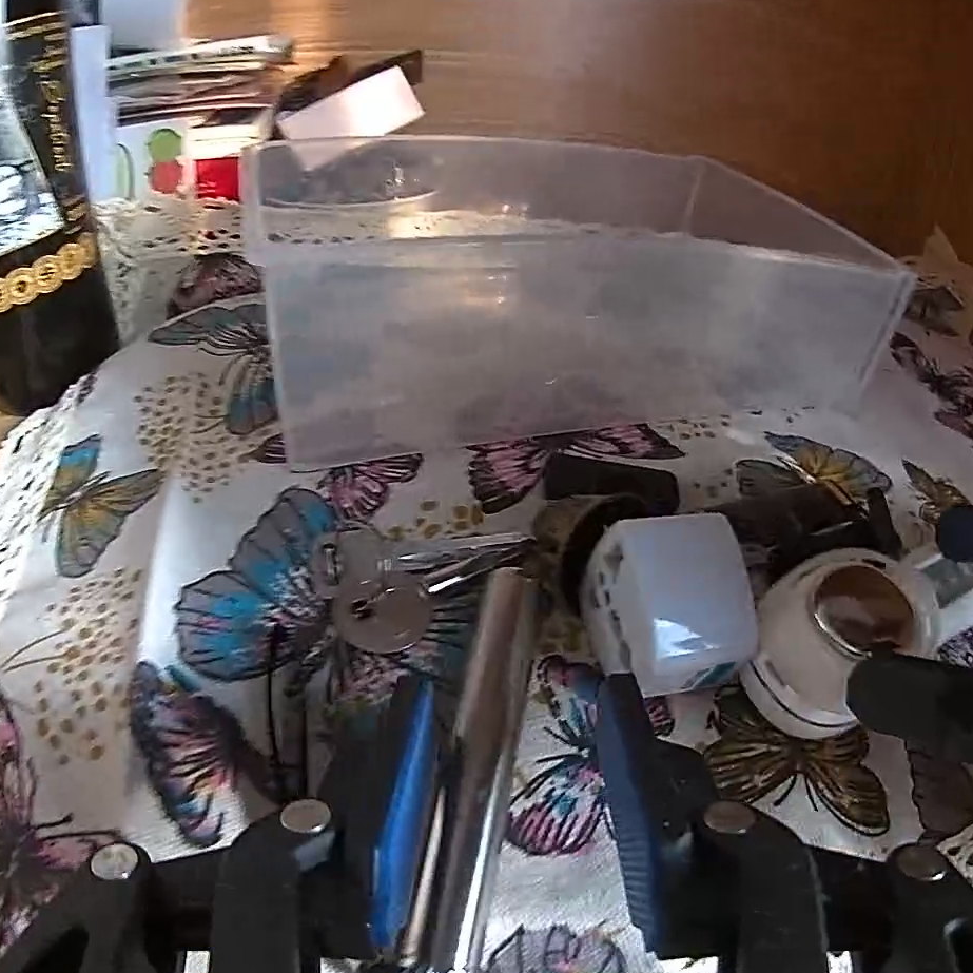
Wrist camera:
[request] From the camera's angle, does the white plug adapter head right if it's pushed away from the metal tube?
[reply] Yes
[request] When swapping the metal tube and the white plug adapter, which object travels toward the left of the frame: the metal tube or the white plug adapter?
[reply] The white plug adapter
[request] Is a small rightward camera yaw a good way to centre the butterfly cloth seen at <99, 607>?
[reply] No
[request] With columns numbered from the right edge, is the column shift that would bring the butterfly cloth seen at <99, 607> to the centre negative or positive?
[reply] Negative
[request] If a horizontal line swept down the image from its top edge, which would it touch first, the white plug adapter or the metal tube?
[reply] The white plug adapter
